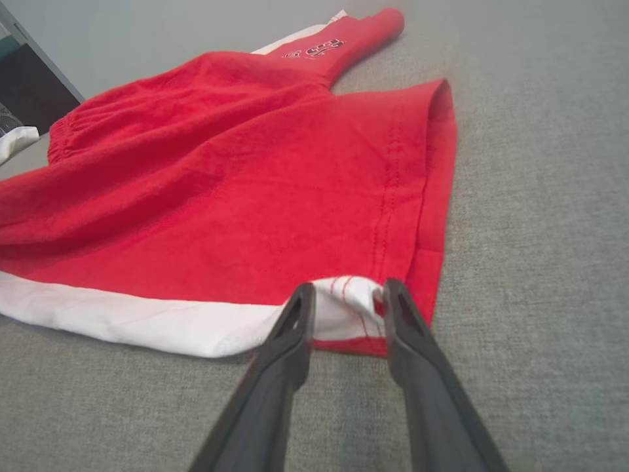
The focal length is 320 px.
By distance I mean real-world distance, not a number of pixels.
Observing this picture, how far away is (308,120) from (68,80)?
928 mm

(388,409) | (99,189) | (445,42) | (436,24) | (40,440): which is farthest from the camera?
(436,24)

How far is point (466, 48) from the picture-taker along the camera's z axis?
20.7 cm

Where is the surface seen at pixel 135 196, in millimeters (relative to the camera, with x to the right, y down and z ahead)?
(-96, -21, 186)

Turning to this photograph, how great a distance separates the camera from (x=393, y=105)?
0.153 metres

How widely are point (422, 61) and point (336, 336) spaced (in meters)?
0.192

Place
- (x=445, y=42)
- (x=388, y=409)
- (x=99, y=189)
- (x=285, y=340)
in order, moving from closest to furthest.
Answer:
1. (x=285, y=340)
2. (x=388, y=409)
3. (x=99, y=189)
4. (x=445, y=42)

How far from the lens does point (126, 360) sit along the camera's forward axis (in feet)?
0.494

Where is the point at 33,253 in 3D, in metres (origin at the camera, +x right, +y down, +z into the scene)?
(-0.158, 0.010, 0.192)

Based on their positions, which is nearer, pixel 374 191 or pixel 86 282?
pixel 374 191

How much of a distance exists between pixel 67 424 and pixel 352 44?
11.24 inches

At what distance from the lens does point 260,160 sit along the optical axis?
0.182 meters

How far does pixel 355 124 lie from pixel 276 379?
0.131 metres

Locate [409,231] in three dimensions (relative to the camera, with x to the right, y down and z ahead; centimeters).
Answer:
(3.7, -0.2, 12.5)

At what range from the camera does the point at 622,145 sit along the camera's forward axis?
0.397ft

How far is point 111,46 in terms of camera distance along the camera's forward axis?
0.753 metres

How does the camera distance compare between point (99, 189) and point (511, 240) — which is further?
point (99, 189)

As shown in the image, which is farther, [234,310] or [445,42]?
[445,42]

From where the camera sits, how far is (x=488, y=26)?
0.725 feet

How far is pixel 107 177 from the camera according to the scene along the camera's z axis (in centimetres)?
19.3

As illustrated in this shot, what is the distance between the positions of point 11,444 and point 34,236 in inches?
4.12

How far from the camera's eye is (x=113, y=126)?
25.9 centimetres

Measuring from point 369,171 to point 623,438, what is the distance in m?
0.127
